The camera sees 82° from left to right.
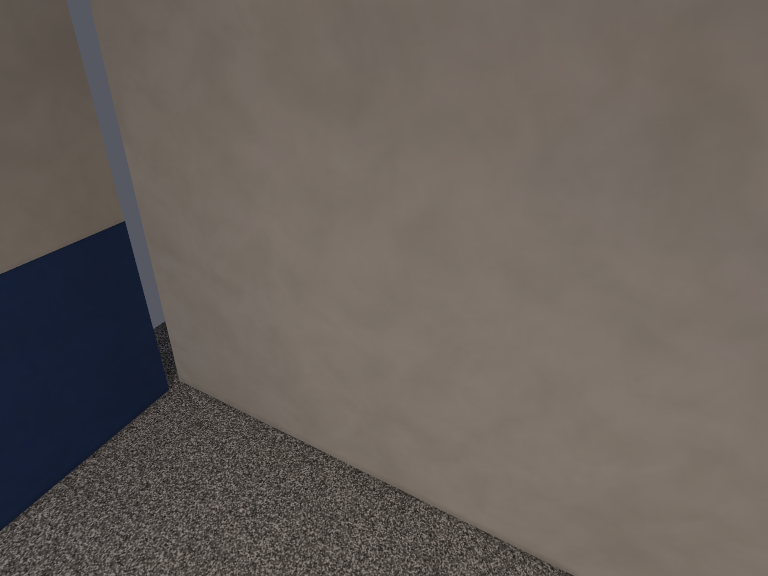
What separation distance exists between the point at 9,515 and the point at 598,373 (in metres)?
3.029

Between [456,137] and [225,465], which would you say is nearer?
[456,137]

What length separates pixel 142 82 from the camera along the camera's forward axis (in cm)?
201.9

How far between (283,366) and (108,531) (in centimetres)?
124.9

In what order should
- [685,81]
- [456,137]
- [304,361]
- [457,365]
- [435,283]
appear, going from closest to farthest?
[685,81], [456,137], [435,283], [457,365], [304,361]

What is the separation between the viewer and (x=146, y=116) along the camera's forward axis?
2112 millimetres

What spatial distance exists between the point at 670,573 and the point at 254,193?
105.19 inches

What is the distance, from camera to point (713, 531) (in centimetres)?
189.4

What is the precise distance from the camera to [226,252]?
234.8cm

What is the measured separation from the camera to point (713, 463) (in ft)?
5.690

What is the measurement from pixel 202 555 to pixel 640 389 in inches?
89.92

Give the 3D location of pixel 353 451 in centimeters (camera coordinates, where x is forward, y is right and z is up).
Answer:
(276.0, -19.0, -101.7)

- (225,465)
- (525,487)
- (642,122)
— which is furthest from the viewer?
(225,465)

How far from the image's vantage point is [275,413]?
293.1 centimetres

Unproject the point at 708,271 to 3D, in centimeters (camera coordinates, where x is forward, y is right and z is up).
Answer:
(140.7, 102.9, 5.2)

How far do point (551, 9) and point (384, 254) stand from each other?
40.76 inches

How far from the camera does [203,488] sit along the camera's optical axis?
2633 millimetres

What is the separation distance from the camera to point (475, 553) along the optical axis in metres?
2.483

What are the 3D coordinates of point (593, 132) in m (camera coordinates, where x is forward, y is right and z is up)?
(1.353, 0.639, 0.474)

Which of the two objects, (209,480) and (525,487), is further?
(209,480)

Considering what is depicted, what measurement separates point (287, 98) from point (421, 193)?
2.130ft

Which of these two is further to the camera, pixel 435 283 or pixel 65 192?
pixel 65 192

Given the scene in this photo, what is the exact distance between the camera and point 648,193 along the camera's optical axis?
1371 millimetres
